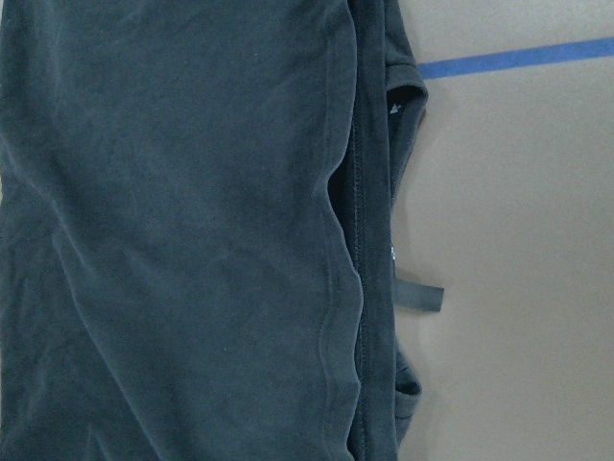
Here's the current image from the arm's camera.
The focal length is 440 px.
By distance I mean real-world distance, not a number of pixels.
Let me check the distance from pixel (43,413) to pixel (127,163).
Roughly 8.5 inches.

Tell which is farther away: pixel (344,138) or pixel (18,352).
I think pixel (18,352).

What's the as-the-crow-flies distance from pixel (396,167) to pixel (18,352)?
Close to 13.9 inches.

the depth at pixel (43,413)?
14.2 inches from the camera.

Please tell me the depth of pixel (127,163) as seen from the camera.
I'd estimate 13.3 inches.

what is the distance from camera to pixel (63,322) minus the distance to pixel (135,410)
Pixel (63,322) is 1.9 inches farther back.

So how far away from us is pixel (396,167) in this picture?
Maybe 10.5 inches.

